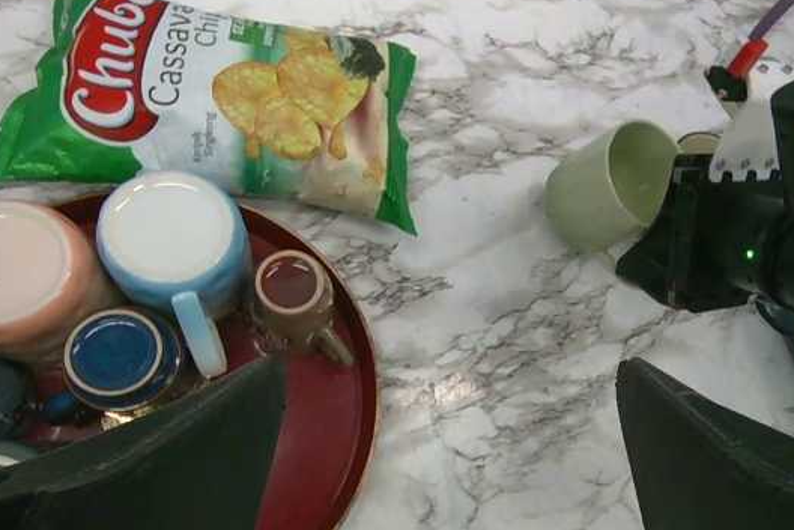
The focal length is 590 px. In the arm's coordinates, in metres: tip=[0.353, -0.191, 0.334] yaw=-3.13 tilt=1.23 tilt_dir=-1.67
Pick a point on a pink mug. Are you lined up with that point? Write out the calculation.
Pink mug: pixel (47, 279)
Going straight down, the gripper lands at: (341, 459)
Error right in the image ≈ -0.176 m
Error up in the image ≈ 0.087 m
Image right, in the arm's axes = (cos(yaw), sin(yaw)) = (cos(-3.13), sin(-3.13)) = (-1.000, -0.012)
Image up, in the arm's axes = (-sin(yaw), cos(yaw)) = (0.012, -1.000)
Move = error right · image right + error up · image up = -0.176 · (-1.000, -0.012) + 0.087 · (0.012, -1.000) = (0.177, -0.085) m
New position = tip + move = (0.353, -0.191) + (0.177, -0.085) = (0.530, -0.276) m
Distance to move = √(0.177² + (-0.085)²) = 0.196 m
Lined up (within 0.02 m)? 0.196 ≥ 0.02, so no
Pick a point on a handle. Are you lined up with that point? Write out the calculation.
Handle: pixel (328, 342)
Going straight down, the gripper lands at: (341, 459)
Error right in the image ≈ -0.017 m
Error up in the image ≈ 0.075 m
Image right, in the arm's axes = (cos(yaw), sin(yaw)) = (cos(-3.13), sin(-3.13)) = (-1.000, -0.012)
Image up, in the arm's axes = (-sin(yaw), cos(yaw)) = (0.012, -1.000)
Move = error right · image right + error up · image up = -0.017 · (-1.000, -0.012) + 0.075 · (0.012, -1.000) = (0.018, -0.075) m
New position = tip + move = (0.353, -0.191) + (0.018, -0.075) = (0.371, -0.266) m
Distance to move = √(0.018² + (-0.075)²) = 0.077 m
Lined up (within 0.02 m)? 0.077 ≥ 0.02, so no
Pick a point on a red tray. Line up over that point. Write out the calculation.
Red tray: pixel (331, 411)
Going straight down, the gripper lands at: (341, 459)
Error right in the image ≈ -0.010 m
Error up in the image ≈ 0.034 m
Image right, in the arm's axes = (cos(yaw), sin(yaw)) = (cos(-3.13), sin(-3.13)) = (-1.000, -0.012)
Image up, in the arm's axes = (-sin(yaw), cos(yaw)) = (0.012, -1.000)
Move = error right · image right + error up · image up = -0.010 · (-1.000, -0.012) + 0.034 · (0.012, -1.000) = (0.010, -0.034) m
New position = tip + move = (0.353, -0.191) + (0.010, -0.034) = (0.363, -0.225) m
Distance to move = √(0.010² + (-0.034)²) = 0.035 m
Lined up before the move (within 0.02 m)? 0.035 ≥ 0.02, so no
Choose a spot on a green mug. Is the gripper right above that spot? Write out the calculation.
Green mug: pixel (606, 193)
Going straight down, the gripper lands at: (341, 459)
Error right in the image ≈ 0.164 m
Error up in the image ≈ 0.179 m
Image right, in the arm's axes = (cos(yaw), sin(yaw)) = (cos(-3.13), sin(-3.13)) = (-1.000, -0.012)
Image up, in the arm's axes = (-sin(yaw), cos(yaw)) = (0.012, -1.000)
Move = error right · image right + error up · image up = 0.164 · (-1.000, -0.012) + 0.179 · (0.012, -1.000) = (-0.162, -0.181) m
New position = tip + move = (0.353, -0.191) + (-0.162, -0.181) = (0.191, -0.372) m
Distance to move = √((-0.162)² + (-0.181)²) = 0.243 m
Lined up (within 0.02 m)? 0.243 ≥ 0.02, so no
